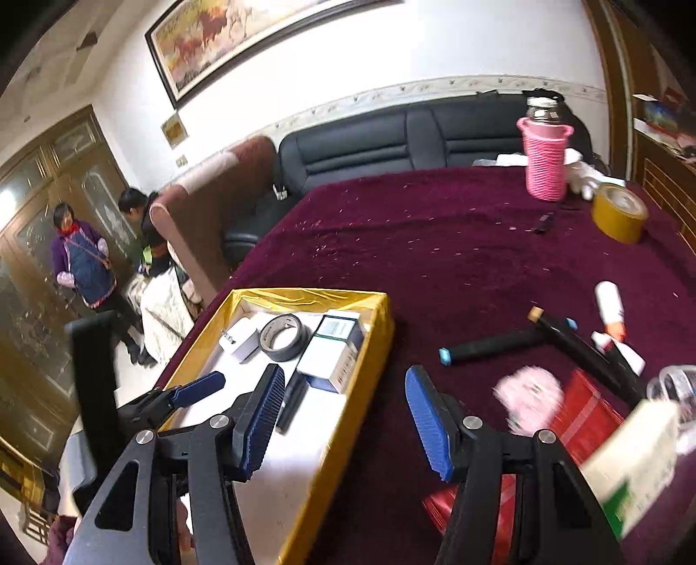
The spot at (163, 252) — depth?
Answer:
138.8 centimetres.
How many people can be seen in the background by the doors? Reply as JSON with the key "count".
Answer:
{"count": 2}
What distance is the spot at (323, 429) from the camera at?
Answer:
22.1 centimetres.
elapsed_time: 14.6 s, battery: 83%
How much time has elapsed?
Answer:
The elapsed time is 14.6 s.
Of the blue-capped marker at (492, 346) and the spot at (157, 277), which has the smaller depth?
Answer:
The blue-capped marker at (492, 346).
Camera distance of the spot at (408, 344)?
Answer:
26.2 centimetres.
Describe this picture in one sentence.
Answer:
Black gripper fingers with blue pads reach over a table with a dark purple cloth, holding a yellow-edged box of small items and scattered objects, in a living room with a black sofa and two people in the background.
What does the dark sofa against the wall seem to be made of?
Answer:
Leather or imitation leather
